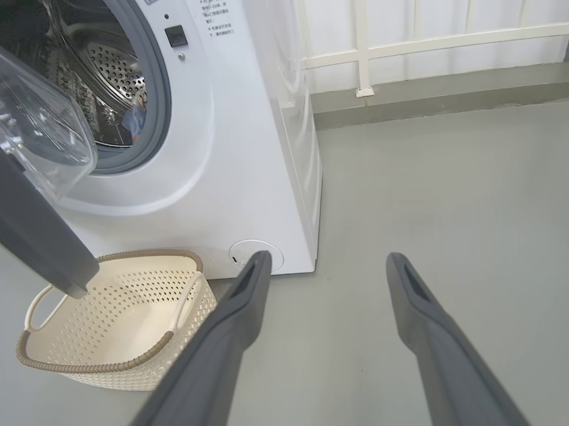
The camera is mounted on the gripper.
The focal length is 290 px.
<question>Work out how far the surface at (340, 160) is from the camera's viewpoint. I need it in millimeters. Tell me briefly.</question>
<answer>That's 957 mm.</answer>
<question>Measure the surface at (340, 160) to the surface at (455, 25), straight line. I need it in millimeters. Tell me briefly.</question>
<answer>Somewhere around 677 mm.</answer>
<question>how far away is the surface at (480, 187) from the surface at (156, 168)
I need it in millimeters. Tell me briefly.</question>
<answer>Looks like 726 mm.</answer>
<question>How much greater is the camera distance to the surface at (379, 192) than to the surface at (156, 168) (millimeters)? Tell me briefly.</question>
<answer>Roughly 279 mm.</answer>
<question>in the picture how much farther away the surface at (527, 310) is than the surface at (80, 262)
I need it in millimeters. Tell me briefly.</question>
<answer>I'd say 202 mm.</answer>
